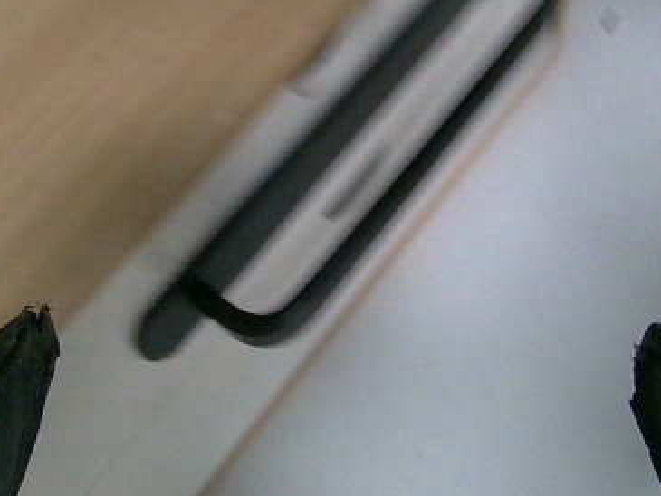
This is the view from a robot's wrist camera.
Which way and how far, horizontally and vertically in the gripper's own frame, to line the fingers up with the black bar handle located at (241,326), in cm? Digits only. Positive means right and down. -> [-1.6, 7.0]
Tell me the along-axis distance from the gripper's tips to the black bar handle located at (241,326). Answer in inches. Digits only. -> 2.9
